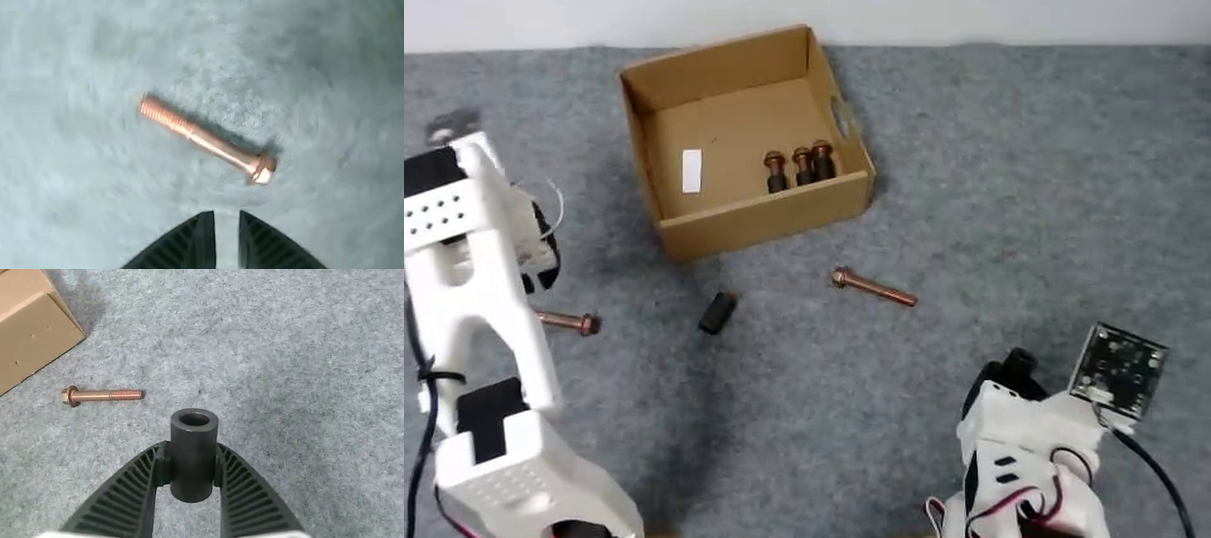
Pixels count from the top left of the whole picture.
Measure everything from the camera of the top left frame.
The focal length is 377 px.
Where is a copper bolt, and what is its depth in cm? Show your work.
Pixel: (205, 141)
Endpoints: (148, 95), (271, 176)
Apparent size = √((271 - 148)² + (176 - 95)²) = 147 px
True size ≈ 7.6 cm
Distance = focal length × true size / apparent size = 377 × 7.6 / 147 = 19.5 cm
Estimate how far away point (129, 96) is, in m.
0.19
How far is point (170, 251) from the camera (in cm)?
10.9
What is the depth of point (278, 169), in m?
0.20
